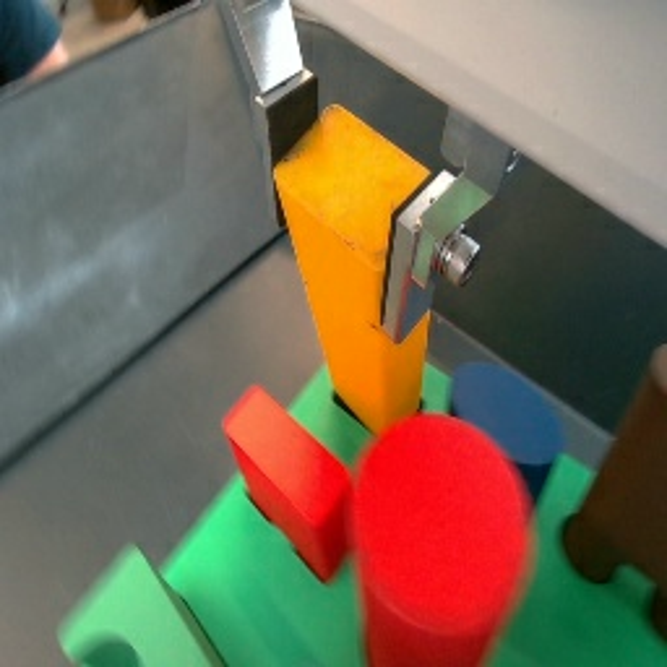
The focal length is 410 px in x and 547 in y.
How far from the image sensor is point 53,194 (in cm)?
36.7

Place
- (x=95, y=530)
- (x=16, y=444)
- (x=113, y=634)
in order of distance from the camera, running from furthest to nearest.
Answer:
(x=16, y=444) > (x=95, y=530) > (x=113, y=634)

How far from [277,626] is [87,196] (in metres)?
0.34

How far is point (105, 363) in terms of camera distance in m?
0.36

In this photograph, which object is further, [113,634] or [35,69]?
[35,69]

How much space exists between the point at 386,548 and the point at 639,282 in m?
0.23

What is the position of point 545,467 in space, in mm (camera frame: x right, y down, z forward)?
(95, 44, 174)

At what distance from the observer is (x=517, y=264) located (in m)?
0.30

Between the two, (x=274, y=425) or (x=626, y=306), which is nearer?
(x=274, y=425)

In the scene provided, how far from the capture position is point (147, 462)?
316mm

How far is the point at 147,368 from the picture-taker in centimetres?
36.9

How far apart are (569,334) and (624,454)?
0.494 ft

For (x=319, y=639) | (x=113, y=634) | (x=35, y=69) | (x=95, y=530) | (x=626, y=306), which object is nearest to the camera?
(x=113, y=634)

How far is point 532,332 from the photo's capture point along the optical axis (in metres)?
0.30

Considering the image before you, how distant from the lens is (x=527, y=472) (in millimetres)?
176

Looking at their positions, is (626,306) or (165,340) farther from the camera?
(165,340)

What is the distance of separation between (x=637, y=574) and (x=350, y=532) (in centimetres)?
13.8

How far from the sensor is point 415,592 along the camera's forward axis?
0.334 feet

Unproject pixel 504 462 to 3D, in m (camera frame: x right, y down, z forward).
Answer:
(0.052, 0.029, 0.119)

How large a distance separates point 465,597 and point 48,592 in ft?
0.96

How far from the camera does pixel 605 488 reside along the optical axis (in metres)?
0.17

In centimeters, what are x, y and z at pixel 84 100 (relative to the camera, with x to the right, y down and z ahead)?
(-23.3, -16.9, 38.8)

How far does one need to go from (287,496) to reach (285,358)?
184 mm
